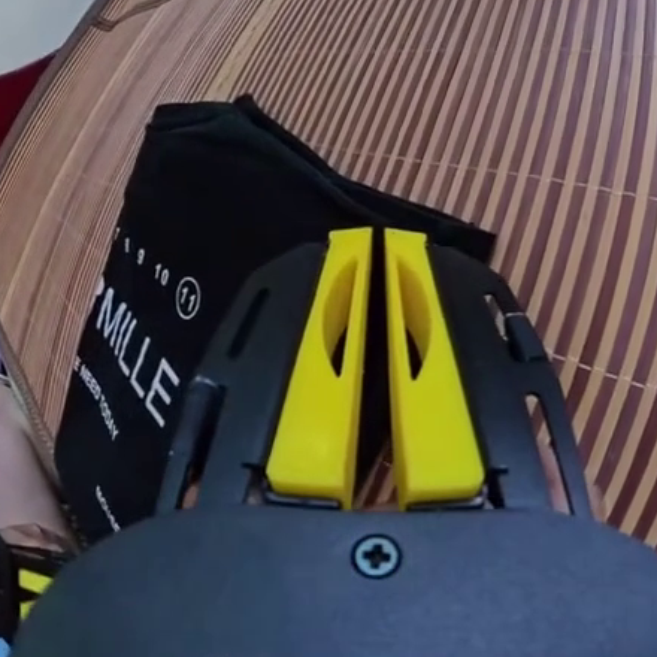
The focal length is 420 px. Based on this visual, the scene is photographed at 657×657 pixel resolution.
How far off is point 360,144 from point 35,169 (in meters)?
1.366

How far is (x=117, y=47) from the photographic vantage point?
3.494 feet

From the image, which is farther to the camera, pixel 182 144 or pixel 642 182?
pixel 182 144

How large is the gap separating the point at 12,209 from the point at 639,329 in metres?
1.702

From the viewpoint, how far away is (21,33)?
1127 millimetres

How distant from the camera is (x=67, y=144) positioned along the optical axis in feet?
3.393

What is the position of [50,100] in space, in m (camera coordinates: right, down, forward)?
(-1.119, -0.799, 1.285)

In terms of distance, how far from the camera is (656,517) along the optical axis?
0.634ft

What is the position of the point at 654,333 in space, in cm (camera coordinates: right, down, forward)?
(19.5, 1.3, 20.9)

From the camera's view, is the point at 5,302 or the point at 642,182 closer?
the point at 642,182

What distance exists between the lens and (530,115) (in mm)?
274

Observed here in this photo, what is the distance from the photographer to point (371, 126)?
374 millimetres

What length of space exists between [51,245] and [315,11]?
79.4 centimetres

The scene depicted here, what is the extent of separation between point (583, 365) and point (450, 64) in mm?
289

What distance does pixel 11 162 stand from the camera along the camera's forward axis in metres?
1.302

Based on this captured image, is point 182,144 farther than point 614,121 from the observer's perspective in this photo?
Yes

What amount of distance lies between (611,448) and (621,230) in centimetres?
14.0

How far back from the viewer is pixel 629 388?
21.6 centimetres

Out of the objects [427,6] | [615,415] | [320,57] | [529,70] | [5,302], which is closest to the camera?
[615,415]

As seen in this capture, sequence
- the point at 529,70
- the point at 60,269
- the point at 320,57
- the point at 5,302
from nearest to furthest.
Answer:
1. the point at 529,70
2. the point at 320,57
3. the point at 60,269
4. the point at 5,302

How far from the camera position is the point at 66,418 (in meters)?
0.594

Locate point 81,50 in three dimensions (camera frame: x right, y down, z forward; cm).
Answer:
(-102.5, -101.6, 126.9)

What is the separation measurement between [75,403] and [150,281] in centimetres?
26.8
